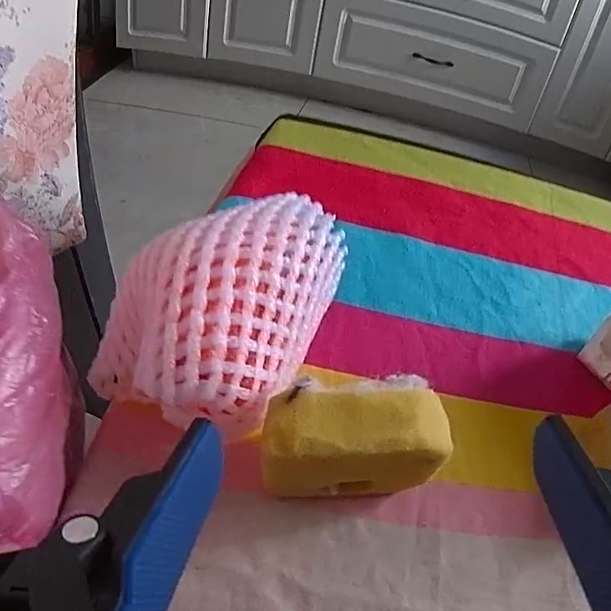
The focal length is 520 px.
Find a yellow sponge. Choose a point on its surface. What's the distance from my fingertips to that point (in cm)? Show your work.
Where the fingertips would meet: at (376, 429), depth ≈ 13.1 cm
Yellow sponge: at (369, 437), depth ≈ 16.5 cm
Forward = object depth − fingertip depth = 16.5 − 13.1 = 3.4 cm
Right of the fingertips ≈ -0.2 cm
Down from the fingertips ≈ 1.2 cm
Distance = √(forward² + right² + down²) = √(3.4² + (-0.2)² + 1.2²) = 3.6 cm
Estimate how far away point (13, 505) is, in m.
0.110
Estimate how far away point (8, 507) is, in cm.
10.7
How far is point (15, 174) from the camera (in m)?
0.381
